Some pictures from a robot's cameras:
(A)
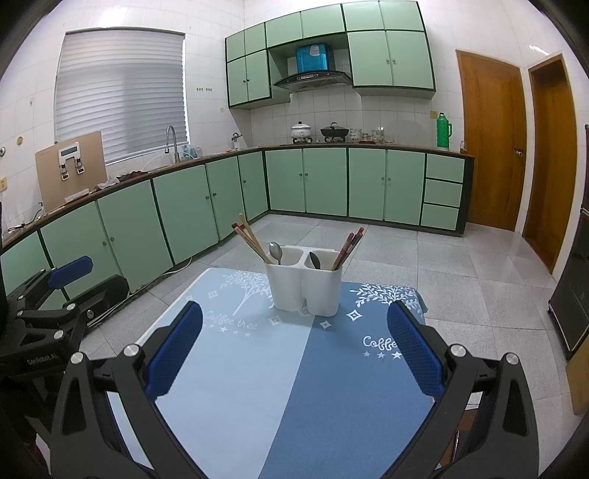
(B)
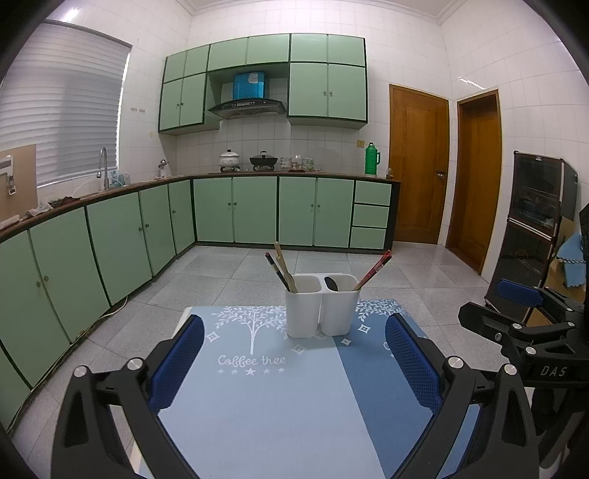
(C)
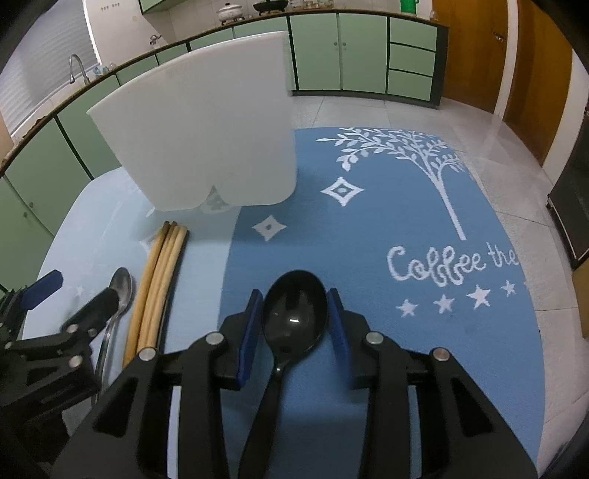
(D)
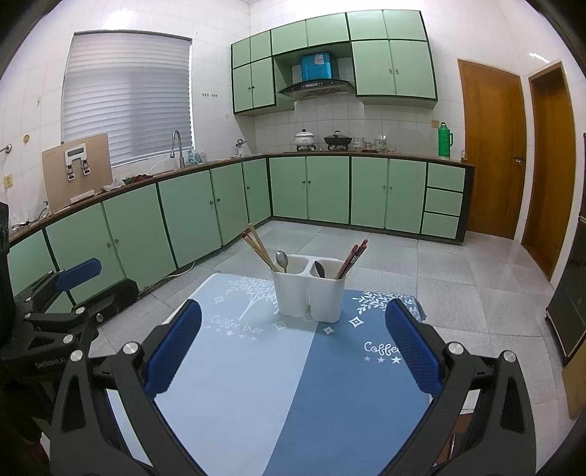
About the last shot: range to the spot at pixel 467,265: 4.8 feet
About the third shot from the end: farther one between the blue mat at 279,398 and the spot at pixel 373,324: the spot at pixel 373,324
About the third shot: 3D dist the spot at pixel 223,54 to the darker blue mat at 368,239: 0.5 feet
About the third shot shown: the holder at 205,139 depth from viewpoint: 0.4 feet
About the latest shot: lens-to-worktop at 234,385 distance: 1.1 feet
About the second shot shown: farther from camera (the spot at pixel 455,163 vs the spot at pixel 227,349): the spot at pixel 455,163
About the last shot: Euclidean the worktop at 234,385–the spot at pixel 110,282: 4.4 feet
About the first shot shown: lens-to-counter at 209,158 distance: 5.5 feet
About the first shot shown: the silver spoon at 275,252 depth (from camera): 1.5 feet
